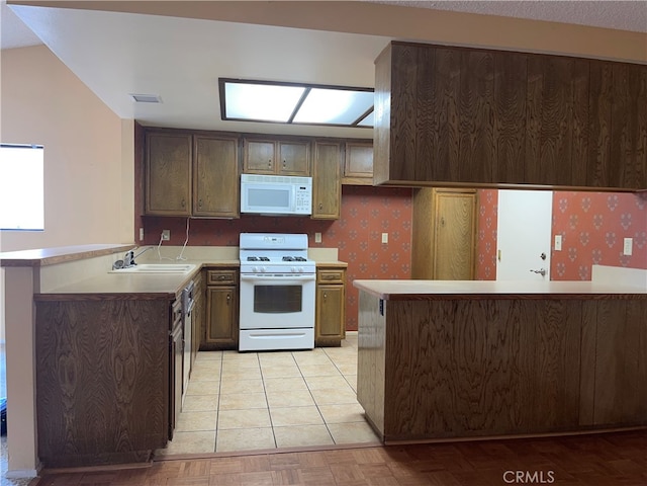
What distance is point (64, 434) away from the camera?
2094mm

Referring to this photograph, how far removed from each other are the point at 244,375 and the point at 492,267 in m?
2.69

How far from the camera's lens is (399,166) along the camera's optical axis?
224 cm

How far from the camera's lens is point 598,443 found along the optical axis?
7.97 ft

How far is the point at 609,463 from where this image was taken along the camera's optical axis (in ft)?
7.29

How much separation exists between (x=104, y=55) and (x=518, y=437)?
10.5 ft

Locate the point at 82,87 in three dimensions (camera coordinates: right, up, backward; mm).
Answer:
(-2424, 1560, -4320)

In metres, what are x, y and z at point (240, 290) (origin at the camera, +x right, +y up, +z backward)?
(-0.82, -0.46, -4.24)

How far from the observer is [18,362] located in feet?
6.63

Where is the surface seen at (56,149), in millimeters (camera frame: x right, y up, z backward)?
(-2659, 930, -4273)

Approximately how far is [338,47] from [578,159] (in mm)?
1497

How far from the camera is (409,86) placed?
2.23 metres

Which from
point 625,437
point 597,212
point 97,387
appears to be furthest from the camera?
point 597,212

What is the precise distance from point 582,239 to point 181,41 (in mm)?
2944

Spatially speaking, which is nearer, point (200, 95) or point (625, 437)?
point (625, 437)

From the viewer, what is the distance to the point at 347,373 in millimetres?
3678

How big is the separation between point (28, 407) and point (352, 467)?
62.4 inches

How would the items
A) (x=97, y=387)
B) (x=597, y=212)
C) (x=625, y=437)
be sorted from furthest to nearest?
(x=597, y=212), (x=625, y=437), (x=97, y=387)

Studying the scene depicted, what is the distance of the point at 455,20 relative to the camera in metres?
2.20

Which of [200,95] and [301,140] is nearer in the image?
[200,95]

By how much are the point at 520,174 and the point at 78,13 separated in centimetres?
235

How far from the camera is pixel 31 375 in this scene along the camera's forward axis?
2.04 metres
